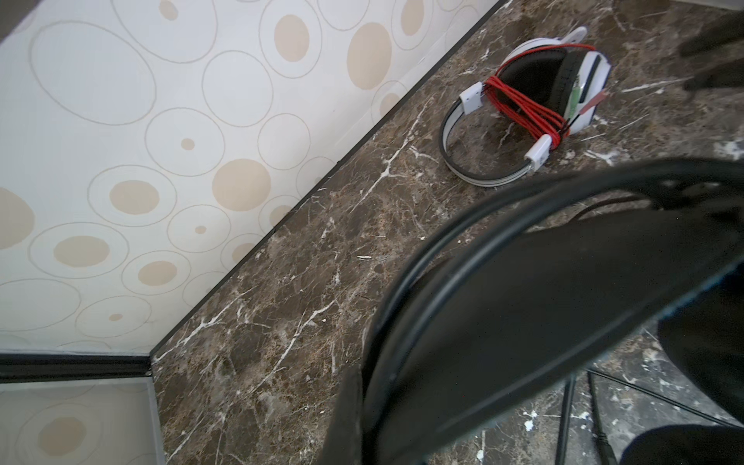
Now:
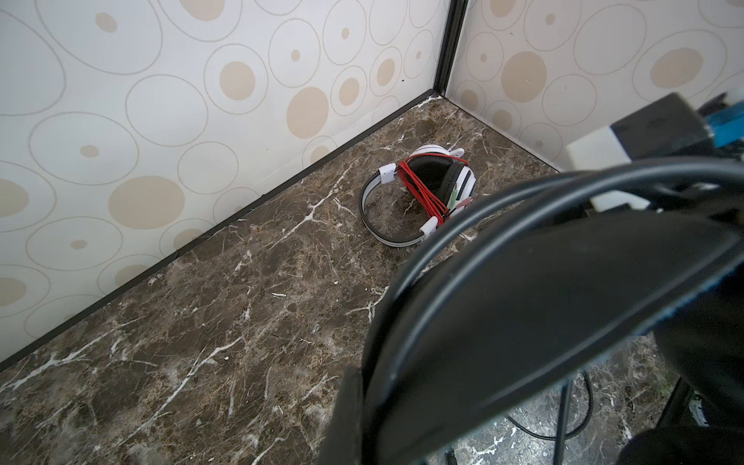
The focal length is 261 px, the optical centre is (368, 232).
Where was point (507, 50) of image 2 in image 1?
out of view
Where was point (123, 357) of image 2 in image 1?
[246, 320]
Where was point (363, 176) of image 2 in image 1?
[441, 114]
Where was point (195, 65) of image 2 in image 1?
[249, 32]
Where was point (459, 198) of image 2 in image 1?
[584, 99]
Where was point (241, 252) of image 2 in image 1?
[324, 220]
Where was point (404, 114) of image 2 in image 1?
[487, 24]
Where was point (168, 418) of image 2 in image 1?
[284, 372]
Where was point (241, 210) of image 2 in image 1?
[321, 181]
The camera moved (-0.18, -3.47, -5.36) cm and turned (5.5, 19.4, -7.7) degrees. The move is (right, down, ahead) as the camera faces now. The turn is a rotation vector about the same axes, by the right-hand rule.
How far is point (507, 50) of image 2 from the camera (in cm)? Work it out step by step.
In image 1: out of view, so can't triangulate
Estimated depth: about 60.6 cm
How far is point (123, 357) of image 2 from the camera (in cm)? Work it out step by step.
In image 1: (246, 320)
Lens distortion: small, but non-square pixels can throw off triangulation
Estimated depth: about 42.3 cm
